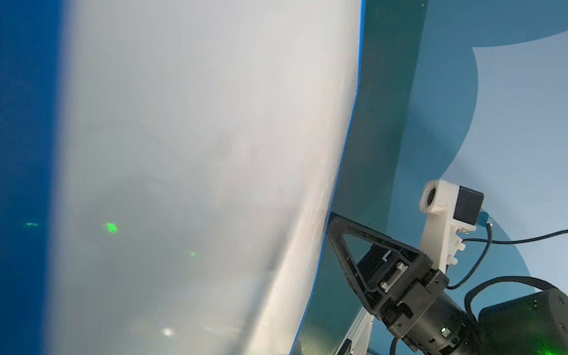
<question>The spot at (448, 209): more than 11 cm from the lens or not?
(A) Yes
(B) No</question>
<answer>A</answer>
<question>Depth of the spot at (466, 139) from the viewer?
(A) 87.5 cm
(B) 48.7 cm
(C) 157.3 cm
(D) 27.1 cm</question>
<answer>B</answer>
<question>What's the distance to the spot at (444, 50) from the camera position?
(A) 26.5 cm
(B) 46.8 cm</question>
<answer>B</answer>
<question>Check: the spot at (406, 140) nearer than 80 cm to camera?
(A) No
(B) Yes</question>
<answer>B</answer>
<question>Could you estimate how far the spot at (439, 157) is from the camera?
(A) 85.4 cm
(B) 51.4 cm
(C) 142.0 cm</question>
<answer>B</answer>
